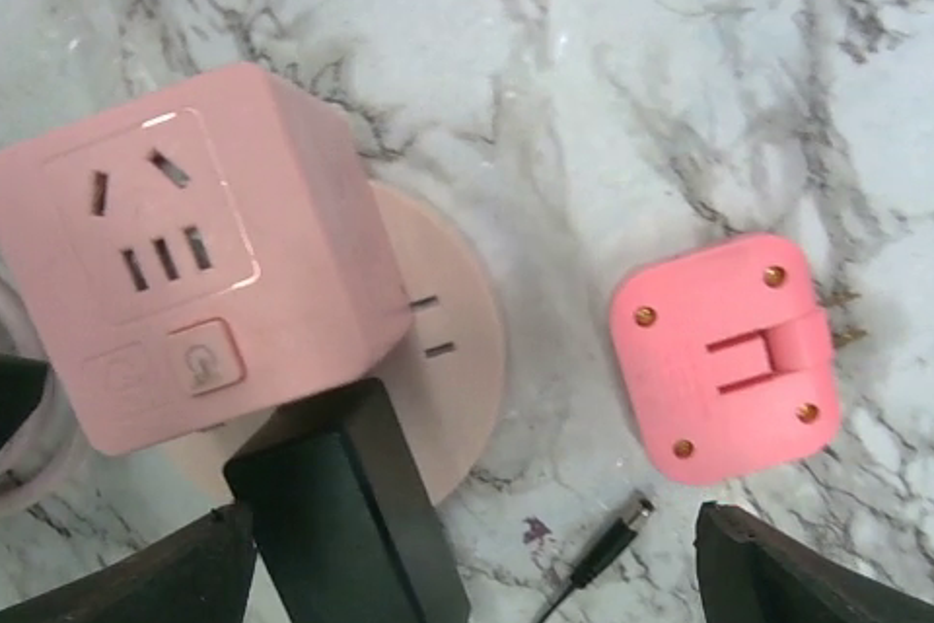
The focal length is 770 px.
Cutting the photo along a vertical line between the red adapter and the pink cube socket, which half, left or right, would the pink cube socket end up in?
left
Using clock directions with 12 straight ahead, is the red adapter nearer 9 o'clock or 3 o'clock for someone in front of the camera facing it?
9 o'clock
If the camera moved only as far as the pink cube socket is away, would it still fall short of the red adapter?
yes
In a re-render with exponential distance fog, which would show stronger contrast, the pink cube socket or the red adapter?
the pink cube socket
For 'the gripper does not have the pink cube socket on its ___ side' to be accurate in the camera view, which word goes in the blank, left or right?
right
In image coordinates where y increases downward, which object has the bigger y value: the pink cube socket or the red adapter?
the red adapter
